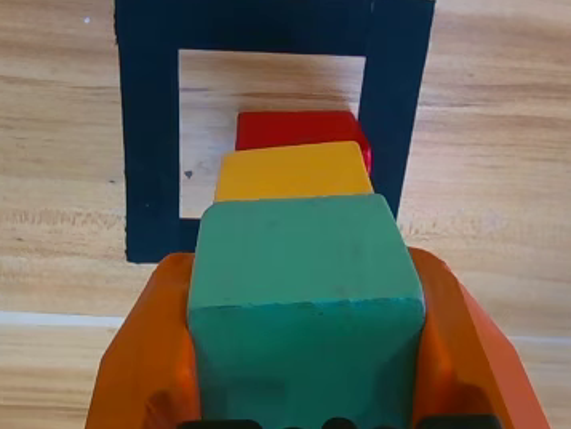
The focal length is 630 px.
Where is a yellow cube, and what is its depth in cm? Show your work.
Pixel: (320, 168)
Edge pixels: (219, 176), (363, 167)
Apparent size = √((363 − 219)² + (176 − 167)²) = 144 px
Physical size ≈ 3.6 cm
Depth = focal length × physical size / apparent size = 630 × 3.6 / 144 = 15.8 cm
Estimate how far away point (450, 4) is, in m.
0.201
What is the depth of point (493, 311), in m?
0.256
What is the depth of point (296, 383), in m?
0.118
